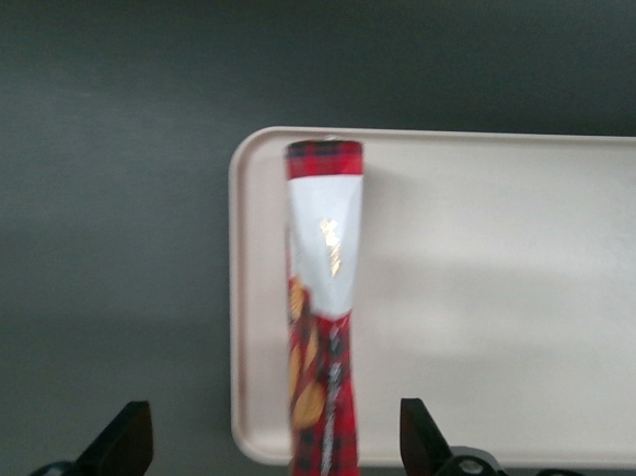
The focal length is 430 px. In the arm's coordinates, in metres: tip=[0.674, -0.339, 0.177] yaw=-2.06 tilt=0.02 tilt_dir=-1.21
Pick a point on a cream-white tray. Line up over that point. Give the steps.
Cream-white tray: at (504, 294)
Where the gripper would land: (285, 301)
Gap right in the image ~ 0.171 m
Gap up in the image ~ 0.003 m
Image right, in the arm's axes = (cos(yaw), sin(yaw)) = (cos(-2.06), sin(-2.06)) = (-0.470, -0.883)
Image up, in the arm's axes = (-sin(yaw), cos(yaw)) = (0.883, -0.470)
Move = gap right * image right + gap up * image up = 0.171 * (-0.470, -0.883) + 0.003 * (0.883, -0.470) = (-0.078, -0.152) m
Target = tip + move = (0.674, -0.339) + (-0.078, -0.152) = (0.596, -0.491) m
Distance to move = sqrt((-0.078)**2 + (-0.152)**2) = 0.171 m
Lined up before moving (within 0.02 m)? 0.171 >= 0.02, so no
